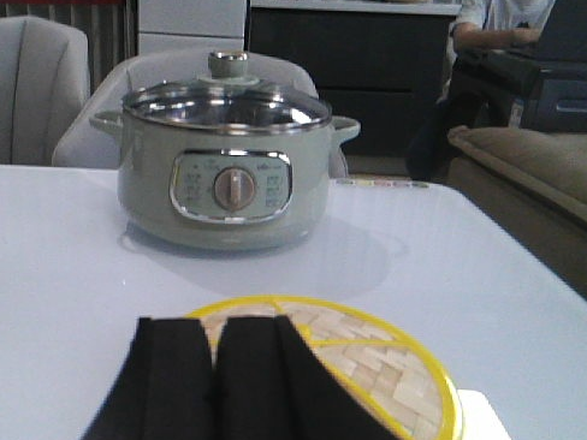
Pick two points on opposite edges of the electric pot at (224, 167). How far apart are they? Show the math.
Actual size ≈ 18.7 cm
Opposite edges: (224, 79), (229, 249)
Size in pixels = sqrt((229 - 224)^2 + (249 - 79)^2) = 170 px
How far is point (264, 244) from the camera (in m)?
0.62
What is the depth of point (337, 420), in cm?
8.2
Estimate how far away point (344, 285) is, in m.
0.58
